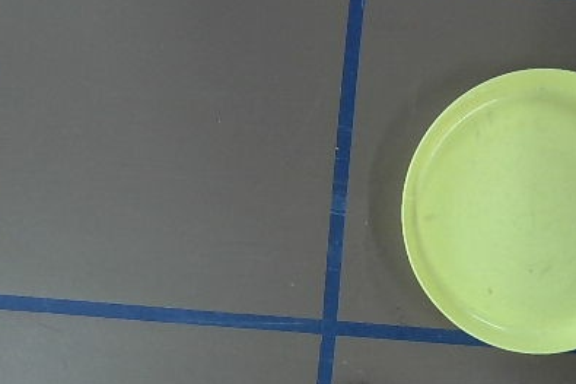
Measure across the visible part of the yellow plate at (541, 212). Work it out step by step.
Real size ≈ 18.6 cm
Edge pixels: (541, 69), (541, 352)
Size in the image = 352 − 69 = 283 px
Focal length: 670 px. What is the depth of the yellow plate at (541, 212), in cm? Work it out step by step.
Depth = focal length × real size / size in the image = 670 × 18.6 / 283 = 44.0 cm
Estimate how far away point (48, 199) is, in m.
0.445
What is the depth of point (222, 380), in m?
0.455
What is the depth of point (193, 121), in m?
0.446
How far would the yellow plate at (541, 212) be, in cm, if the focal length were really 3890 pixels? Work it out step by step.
Depth = focal length × real size / size in the image = 3890 × 18.6 / 283 = 255.7 cm
